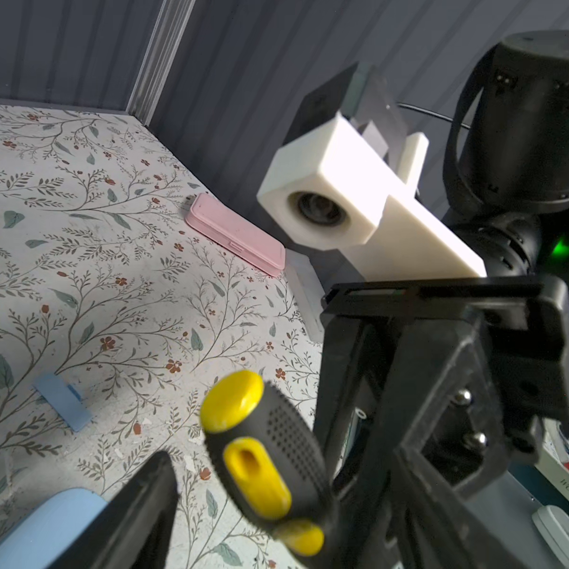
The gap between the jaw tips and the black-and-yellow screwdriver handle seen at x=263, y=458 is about 3 centimetres.
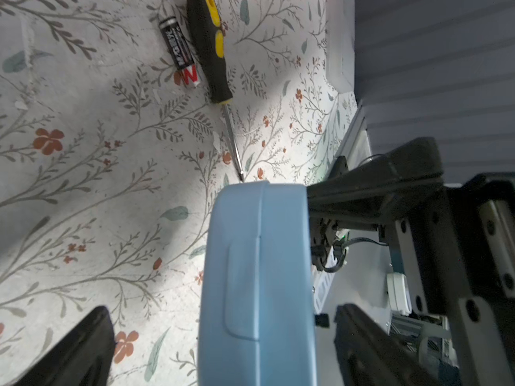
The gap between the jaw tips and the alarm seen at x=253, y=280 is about 3 centimetres.
